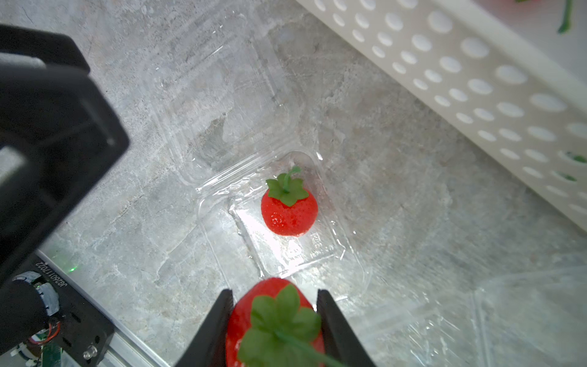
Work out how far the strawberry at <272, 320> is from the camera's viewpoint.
The camera is 7.0 cm from the strawberry at <272, 320>.
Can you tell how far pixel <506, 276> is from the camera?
It's roughly 14.3 cm from the lens.
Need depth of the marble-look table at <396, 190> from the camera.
15.2 cm from the camera.
